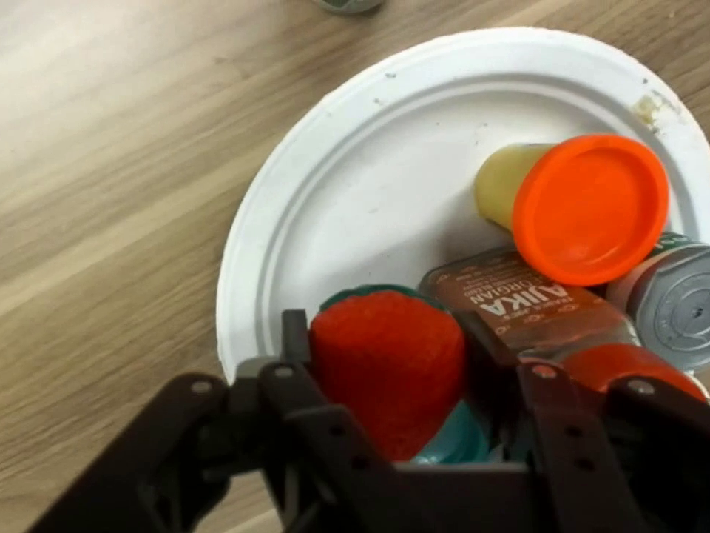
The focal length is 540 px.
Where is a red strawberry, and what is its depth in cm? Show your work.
Position in the image: (387, 363)
Edges: (336, 301), (447, 417)
Span in the image = sqrt((447 - 336)^2 + (417 - 301)^2) = 161 px
Actual span: about 4.4 cm
Depth = focal length * actual span / span in the image = 540 * 4.4 / 161 = 14.8 cm
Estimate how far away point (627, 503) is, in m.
0.078
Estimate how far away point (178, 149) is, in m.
0.221
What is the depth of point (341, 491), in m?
0.081
